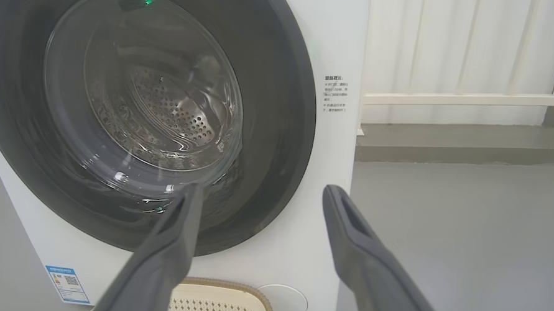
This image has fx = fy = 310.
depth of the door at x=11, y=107 0.419m from the camera.
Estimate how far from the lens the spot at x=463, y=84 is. About 1.297m.
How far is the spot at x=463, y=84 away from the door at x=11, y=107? Straight line: 1.449m.
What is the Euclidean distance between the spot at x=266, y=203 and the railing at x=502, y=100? I'd say 1.277m.
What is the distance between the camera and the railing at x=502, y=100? 1.288m from the camera.
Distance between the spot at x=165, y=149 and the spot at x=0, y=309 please That's roughly 0.612m.
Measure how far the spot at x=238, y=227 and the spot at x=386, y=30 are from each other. About 1.139m, straight-line.
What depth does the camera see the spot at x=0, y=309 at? 0.642m, roughly.
